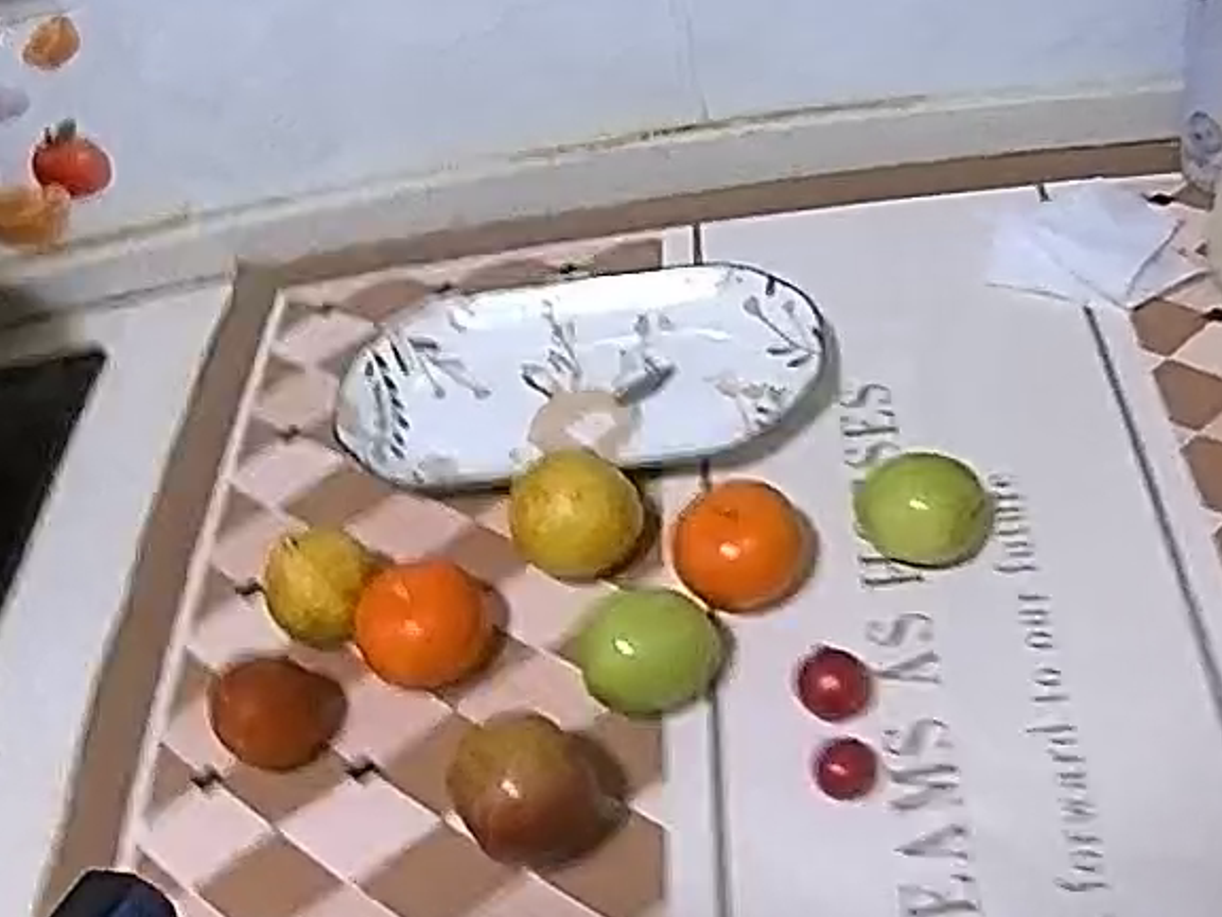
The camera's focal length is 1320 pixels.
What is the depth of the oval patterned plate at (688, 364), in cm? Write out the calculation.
Actual span ≈ 28.0 cm
Opposite edges: (339, 405), (826, 347)
Apparent span = √((826 − 339)² + (405 − 347)²) = 490 px
Depth = focal length × actual span / apparent span = 1320 × 28.0 / 490 = 75.4 cm
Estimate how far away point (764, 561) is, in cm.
60.3
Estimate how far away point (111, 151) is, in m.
0.819
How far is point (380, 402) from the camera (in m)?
0.743
